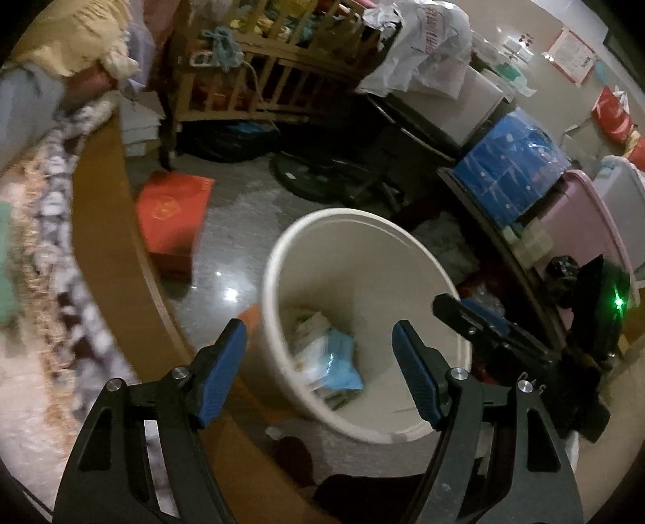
- estimated depth of the spot at pixel (412, 213): 88 cm
- the spot at pixel (422, 211) or the spot at pixel (243, 297) farther away: the spot at pixel (422, 211)
- depth at the spot at pixel (221, 270): 69 cm
- the spot at pixel (428, 165) z-depth: 96 cm
- real distance the spot at pixel (221, 270) to the spot at pixel (243, 297): 10 cm
- distance camera to the spot at pixel (242, 196): 87 cm
